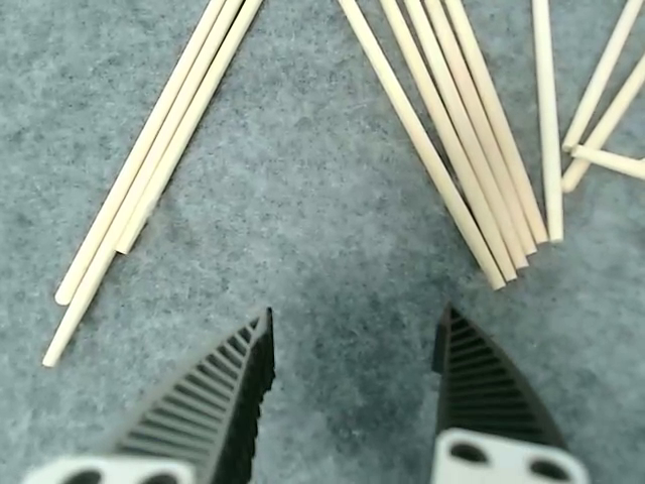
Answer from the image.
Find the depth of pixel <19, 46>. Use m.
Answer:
It's 0.181 meters away.
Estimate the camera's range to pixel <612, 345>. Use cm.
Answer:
It's roughly 14.4 centimeters from the lens.
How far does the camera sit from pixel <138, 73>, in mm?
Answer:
Roughly 175 millimeters.
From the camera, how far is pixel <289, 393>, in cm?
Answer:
The camera is 14.6 centimeters from pixel <289, 393>.
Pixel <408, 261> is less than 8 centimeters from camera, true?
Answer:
No
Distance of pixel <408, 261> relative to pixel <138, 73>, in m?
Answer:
They're about 0.123 meters apart.
